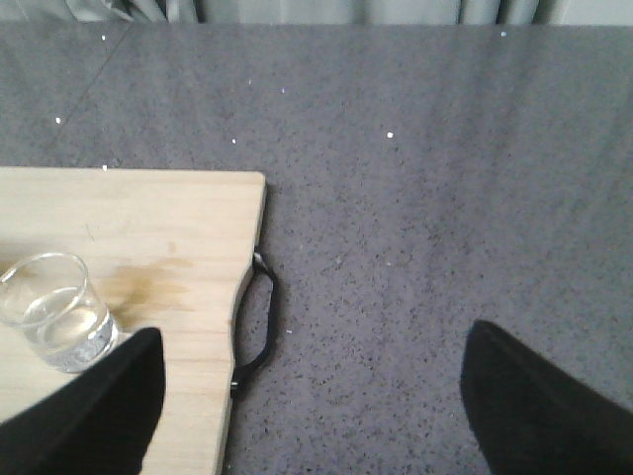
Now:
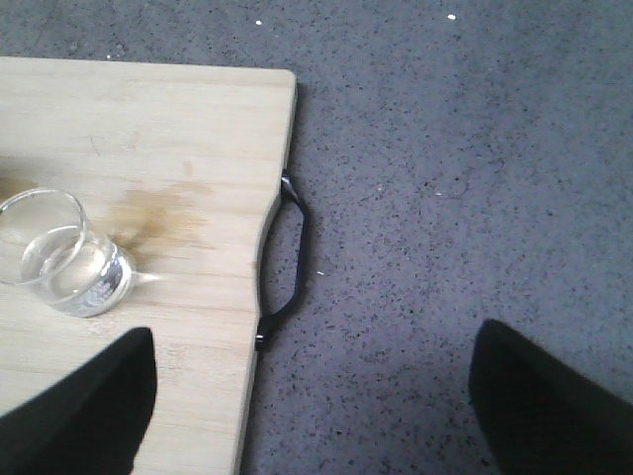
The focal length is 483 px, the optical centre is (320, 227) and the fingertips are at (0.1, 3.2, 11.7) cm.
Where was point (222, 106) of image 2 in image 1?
[202, 199]
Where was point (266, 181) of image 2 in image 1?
[240, 255]
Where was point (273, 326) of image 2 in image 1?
[247, 375]
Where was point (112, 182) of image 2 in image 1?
[104, 260]
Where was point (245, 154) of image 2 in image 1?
[222, 235]
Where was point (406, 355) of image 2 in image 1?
[368, 397]
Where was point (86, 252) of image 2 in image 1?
[79, 314]
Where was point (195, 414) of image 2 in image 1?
[174, 453]
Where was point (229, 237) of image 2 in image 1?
[207, 300]
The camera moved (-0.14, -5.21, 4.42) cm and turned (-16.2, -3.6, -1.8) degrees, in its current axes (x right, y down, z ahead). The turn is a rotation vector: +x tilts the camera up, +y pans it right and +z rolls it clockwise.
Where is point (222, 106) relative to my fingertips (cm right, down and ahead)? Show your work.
Same point in image 1: (202, 199)
Lens distortion: small
With the camera's turn undone = (202, 199) rotated by (16.2, 3.6, 1.8) degrees = (231, 54)
Shift in y = 54 - 106 = -52 px
Pixels from centre = 54 - 227 = -173 px
Depth = (focal length · move down - pixels from centre · move ahead) / shift = (483 · (-5.21) - (-173) · 4.42) / (-52) = (-2516.43 - (-764.66)) / (-52) = -1751.77 / (-52) = 33.7 cm
Right of the camera = (x - centre x) · depth / focal length = (222 - 320) · 33.7 / 483 = -6.8 cm
Down from the camera = (y - centre y) · depth / focal length = (106 - 227) · 33.7 / 483 = -8.4 cm
From the fingertips = (right, down, depth) - fingertips = (-6.8, -8.4, 33.7) - (0.1, 3.2, 11.7) = (-6.9, -11.6, 22.0) cm
If I closed now, would that point be between the fingertips? no
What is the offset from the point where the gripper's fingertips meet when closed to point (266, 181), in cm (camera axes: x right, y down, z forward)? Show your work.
Same point in image 1: (240, 255)
Lens distortion: small
With the camera's turn undone = (240, 255) rotated by (16.2, 3.6, 1.8) degrees = (271, 115)
Shift in y = 115 - 181 = -66 px
Pixels from centre = 115 - 227 = -112 px
Depth = (focal length · move down - pixels from centre · move ahead) / shift = (483 · (-5.21) - (-112) · 4.42) / (-66) = (-2516.43 - (-495.04)) / (-66) = -2021.39 / (-66) = 30.6 cm
Right of the camera = (x - centre x) · depth / focal length = (266 - 320) · 30.6 / 483 = -3.4 cm
Down from the camera = (y - centre y) · depth / focal length = (181 - 227) · 30.6 / 483 = -2.9 cm
From the fingertips = (right, down, depth) - fingertips = (-3.4, -2.9, 30.6) - (0.1, 3.2, 11.7) = (-3.5, -6.1, 18.9) cm
If I closed now, would that point be between the fingertips? no
